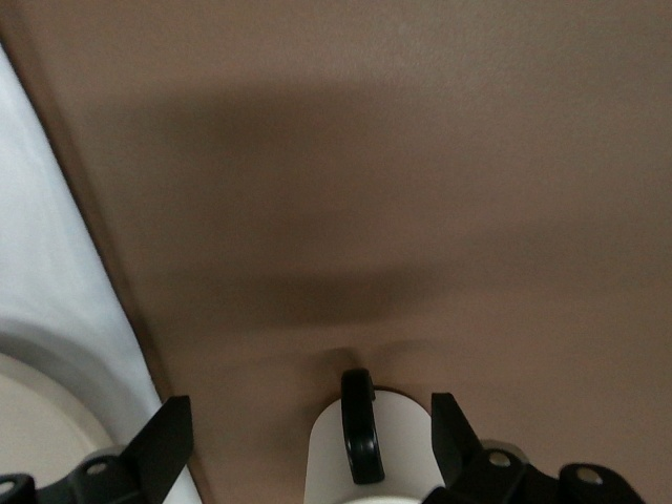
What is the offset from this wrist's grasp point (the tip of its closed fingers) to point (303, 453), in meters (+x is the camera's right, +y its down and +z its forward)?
(-0.015, 0.088, 0.135)

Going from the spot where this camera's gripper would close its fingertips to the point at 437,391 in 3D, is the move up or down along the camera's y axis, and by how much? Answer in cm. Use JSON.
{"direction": "down", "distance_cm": 3.5}

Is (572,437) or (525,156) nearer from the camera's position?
(525,156)

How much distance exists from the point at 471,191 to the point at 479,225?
0.021 meters

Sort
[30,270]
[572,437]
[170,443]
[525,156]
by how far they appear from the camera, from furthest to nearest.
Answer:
[572,437] > [30,270] > [525,156] > [170,443]

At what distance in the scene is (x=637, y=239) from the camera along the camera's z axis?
0.791 feet

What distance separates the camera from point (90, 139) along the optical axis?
0.729 feet

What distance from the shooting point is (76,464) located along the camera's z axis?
0.288 meters

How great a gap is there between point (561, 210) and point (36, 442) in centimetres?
38.1

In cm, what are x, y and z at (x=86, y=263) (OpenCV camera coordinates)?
(-15.2, 0.6, 24.3)

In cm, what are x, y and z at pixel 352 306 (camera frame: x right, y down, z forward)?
(0.9, 3.3, 25.7)

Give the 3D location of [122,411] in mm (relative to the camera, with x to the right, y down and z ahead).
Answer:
(-149, 108, 277)

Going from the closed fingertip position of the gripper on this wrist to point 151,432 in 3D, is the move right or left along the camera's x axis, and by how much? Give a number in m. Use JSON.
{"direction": "left", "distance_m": 0.045}

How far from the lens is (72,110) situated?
217mm

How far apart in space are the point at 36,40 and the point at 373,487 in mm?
285

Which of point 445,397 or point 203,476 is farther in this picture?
point 203,476

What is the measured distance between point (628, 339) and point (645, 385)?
42 mm

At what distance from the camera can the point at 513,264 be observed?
24.7cm

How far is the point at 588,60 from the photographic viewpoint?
20.8 centimetres

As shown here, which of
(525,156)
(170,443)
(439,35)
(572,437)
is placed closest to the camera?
(170,443)

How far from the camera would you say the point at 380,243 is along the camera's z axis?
0.243 meters

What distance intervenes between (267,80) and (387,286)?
136 millimetres

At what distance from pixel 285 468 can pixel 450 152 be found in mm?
254

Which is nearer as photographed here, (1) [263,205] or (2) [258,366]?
(1) [263,205]

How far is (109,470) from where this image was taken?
10.1 cm

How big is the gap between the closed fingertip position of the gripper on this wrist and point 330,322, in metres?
0.099

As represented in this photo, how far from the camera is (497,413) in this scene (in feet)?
0.938
